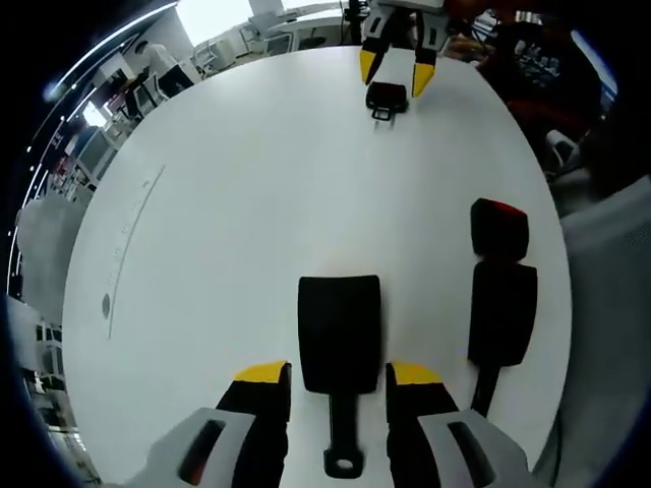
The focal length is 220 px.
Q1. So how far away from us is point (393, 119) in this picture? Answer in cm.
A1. roughly 20.3 centimeters

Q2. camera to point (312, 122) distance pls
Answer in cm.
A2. roughly 21.3 centimeters

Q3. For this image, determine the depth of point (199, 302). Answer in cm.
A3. roughly 16.0 centimeters

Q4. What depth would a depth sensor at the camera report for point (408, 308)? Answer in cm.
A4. roughly 14.3 centimeters

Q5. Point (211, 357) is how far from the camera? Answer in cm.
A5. roughly 14.4 centimeters

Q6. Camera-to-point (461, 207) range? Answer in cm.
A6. roughly 16.1 centimeters

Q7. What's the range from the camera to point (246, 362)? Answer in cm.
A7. roughly 14.1 centimeters

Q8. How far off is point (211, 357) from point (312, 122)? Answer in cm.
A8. roughly 26.0 centimeters

